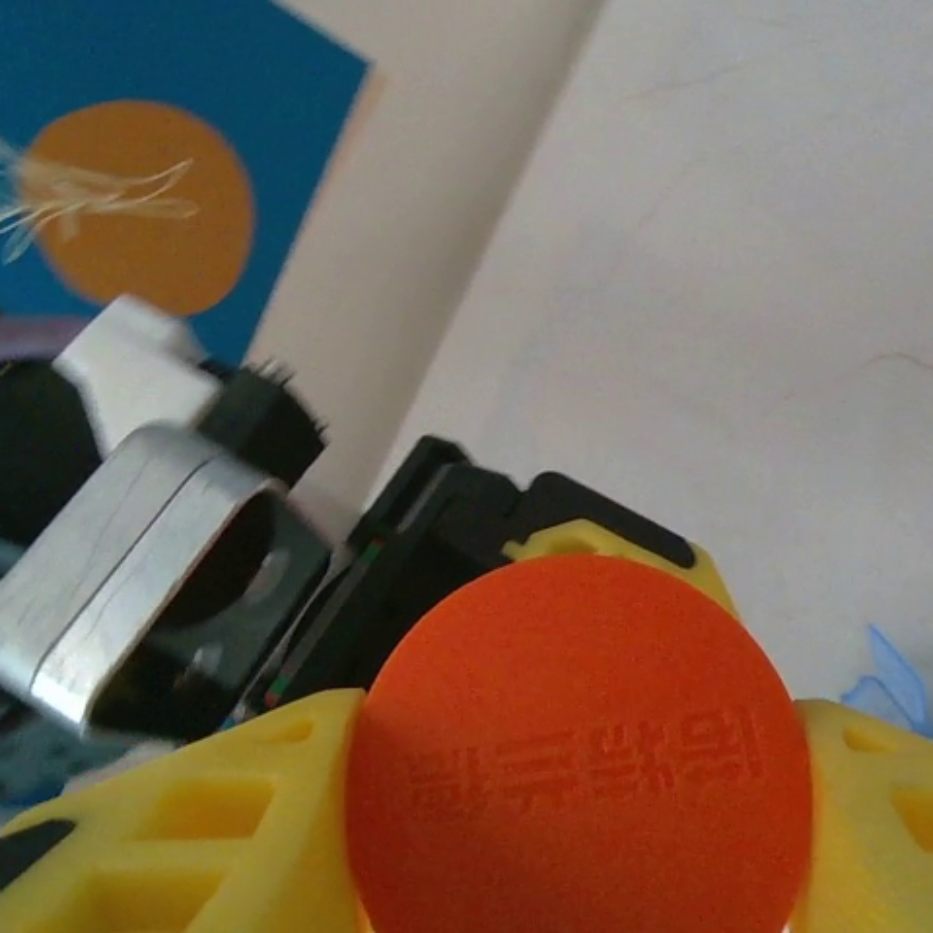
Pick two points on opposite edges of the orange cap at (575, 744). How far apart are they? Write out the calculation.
Real size ≈ 4.6 cm
Edges: (352, 744), (805, 744)
Size in the image = 805 - 352 = 453 px
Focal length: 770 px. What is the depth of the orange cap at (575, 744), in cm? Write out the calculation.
Depth = focal length * real size / size in the image = 770 * 4.6 / 453 = 7.8 cm
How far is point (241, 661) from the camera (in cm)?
12.4
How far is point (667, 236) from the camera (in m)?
0.487
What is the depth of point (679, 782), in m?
0.076
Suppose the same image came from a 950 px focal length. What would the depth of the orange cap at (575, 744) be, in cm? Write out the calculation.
Depth = focal length * real size / size in the image = 950 * 4.6 / 453 = 9.6 cm
